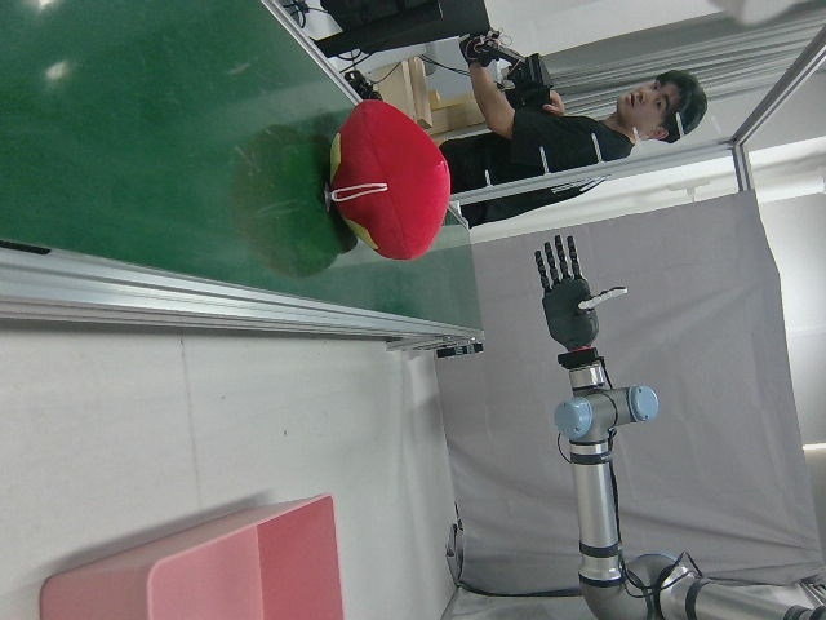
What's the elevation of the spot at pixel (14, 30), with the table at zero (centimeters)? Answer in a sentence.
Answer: Its height is 0.0 cm.
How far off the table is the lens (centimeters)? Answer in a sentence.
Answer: The camera is at 19.7 cm.
